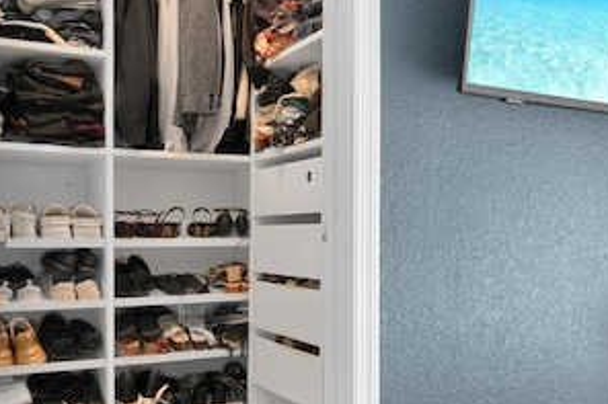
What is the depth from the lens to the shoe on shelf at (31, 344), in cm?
259.4
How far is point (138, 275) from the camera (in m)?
2.90
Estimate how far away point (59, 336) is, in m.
2.69
